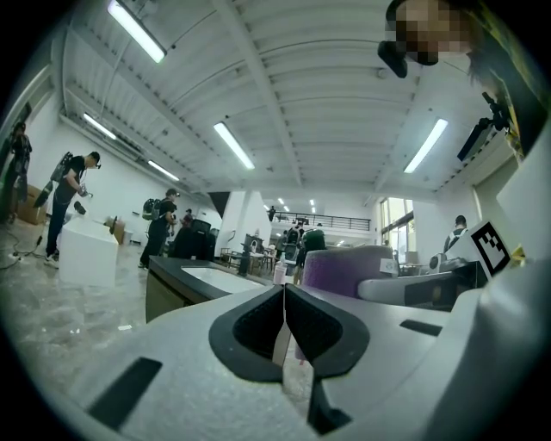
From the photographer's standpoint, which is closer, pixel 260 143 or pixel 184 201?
pixel 260 143

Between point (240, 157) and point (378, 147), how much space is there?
8.649 ft

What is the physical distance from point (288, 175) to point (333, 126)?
178.7cm

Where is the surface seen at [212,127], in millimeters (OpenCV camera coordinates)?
(-1352, -1850, 2045)

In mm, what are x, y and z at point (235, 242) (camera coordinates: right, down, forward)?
(-1275, 583, 3483)

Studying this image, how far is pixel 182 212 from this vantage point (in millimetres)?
4143

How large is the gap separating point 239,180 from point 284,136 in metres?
2.402

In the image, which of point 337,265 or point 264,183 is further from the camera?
point 264,183

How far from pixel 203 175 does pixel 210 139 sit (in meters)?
1.954

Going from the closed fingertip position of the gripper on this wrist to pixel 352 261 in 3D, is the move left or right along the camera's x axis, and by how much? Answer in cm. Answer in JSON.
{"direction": "right", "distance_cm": 7.0}

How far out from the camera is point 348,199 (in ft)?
15.346

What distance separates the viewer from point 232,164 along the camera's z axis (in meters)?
3.284

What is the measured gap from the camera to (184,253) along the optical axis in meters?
1.484

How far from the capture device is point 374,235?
4.238 m

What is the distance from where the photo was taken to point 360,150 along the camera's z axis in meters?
2.057

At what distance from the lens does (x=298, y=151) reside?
96.88 inches

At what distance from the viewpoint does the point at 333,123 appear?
1.694 metres

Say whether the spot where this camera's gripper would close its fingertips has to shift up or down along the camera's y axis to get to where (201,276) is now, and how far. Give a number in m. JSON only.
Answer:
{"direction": "down", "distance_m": 0.216}

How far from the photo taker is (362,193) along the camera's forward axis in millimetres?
2943

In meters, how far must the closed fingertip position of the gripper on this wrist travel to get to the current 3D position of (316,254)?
0.046

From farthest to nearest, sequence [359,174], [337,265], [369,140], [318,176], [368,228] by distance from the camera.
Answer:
[368,228] > [318,176] > [359,174] > [369,140] > [337,265]

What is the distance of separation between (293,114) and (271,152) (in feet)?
3.452

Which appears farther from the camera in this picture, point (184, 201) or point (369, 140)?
point (184, 201)

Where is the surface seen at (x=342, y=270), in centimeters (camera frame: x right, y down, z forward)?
(6.6, 5.3, 13.0)

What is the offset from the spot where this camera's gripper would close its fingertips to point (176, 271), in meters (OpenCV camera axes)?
(-0.504, 0.185, 0.389)

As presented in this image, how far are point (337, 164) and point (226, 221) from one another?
12.007ft

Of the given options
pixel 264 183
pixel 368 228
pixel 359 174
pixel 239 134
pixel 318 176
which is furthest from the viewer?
pixel 368 228
